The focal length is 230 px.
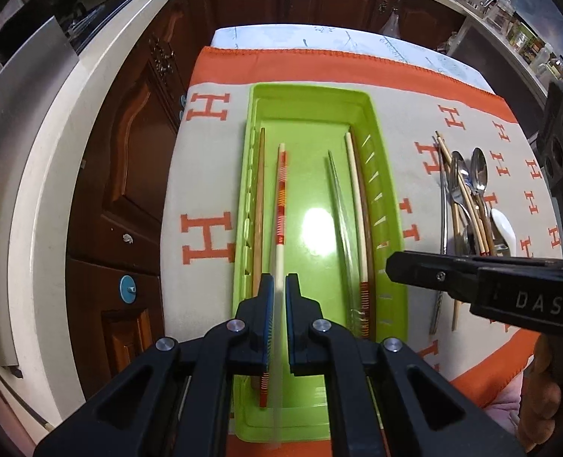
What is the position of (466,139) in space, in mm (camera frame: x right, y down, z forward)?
(279, -129, 244)

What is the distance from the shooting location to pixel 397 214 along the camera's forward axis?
157 millimetres

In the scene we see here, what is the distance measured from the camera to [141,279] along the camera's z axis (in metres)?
0.284

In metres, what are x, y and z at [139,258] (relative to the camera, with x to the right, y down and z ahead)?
(-0.206, 0.045, 0.290)

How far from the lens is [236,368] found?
0.228ft

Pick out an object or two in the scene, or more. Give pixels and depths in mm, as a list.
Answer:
- green tray (309, 92): 196 mm
- wooden chopstick (259, 206): 197 mm

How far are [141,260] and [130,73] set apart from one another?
29.0 cm

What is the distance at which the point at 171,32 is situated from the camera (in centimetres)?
36.7

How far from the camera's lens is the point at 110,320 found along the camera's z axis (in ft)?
0.642

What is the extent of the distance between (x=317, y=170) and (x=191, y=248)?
13.6cm

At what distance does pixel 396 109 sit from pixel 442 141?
75 mm

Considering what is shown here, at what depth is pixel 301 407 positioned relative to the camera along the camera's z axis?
0.155 m

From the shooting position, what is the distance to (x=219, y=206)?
0.654 ft

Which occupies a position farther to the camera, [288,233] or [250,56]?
[250,56]

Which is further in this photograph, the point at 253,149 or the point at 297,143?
the point at 297,143

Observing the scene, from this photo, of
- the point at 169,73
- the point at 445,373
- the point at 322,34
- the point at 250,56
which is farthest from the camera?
the point at 169,73

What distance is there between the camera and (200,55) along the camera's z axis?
0.238 meters

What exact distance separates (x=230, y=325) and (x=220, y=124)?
20.8 centimetres
